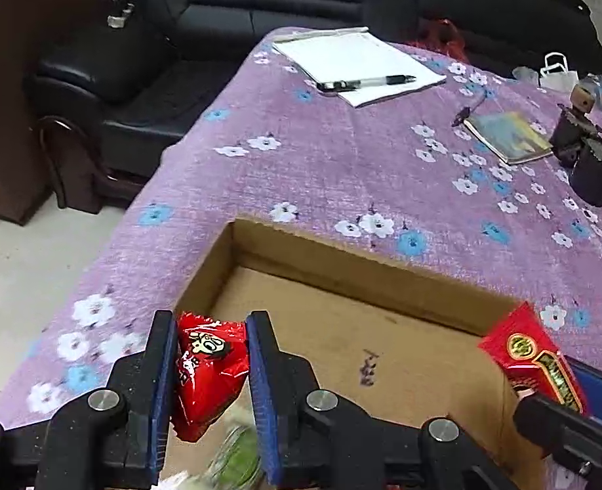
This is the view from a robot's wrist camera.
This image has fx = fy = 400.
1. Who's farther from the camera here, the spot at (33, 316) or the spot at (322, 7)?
the spot at (322, 7)
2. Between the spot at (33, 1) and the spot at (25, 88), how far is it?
276 mm
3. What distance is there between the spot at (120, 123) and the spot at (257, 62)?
681 mm
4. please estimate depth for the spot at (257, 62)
469 mm
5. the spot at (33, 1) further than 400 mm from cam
yep
